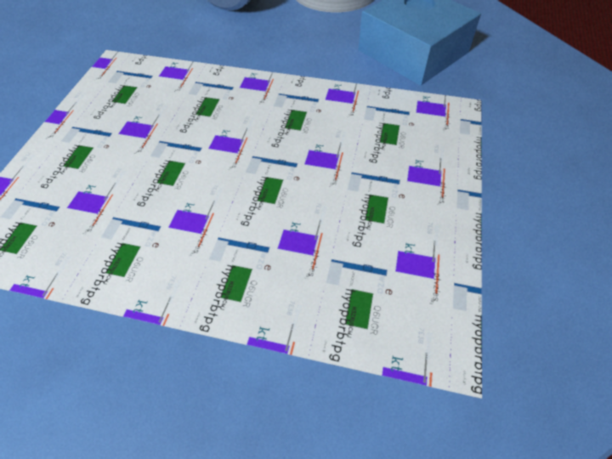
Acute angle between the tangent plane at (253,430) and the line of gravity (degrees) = 90
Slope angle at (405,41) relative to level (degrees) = 90
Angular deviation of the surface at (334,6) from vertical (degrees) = 0
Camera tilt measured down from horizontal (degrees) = 55
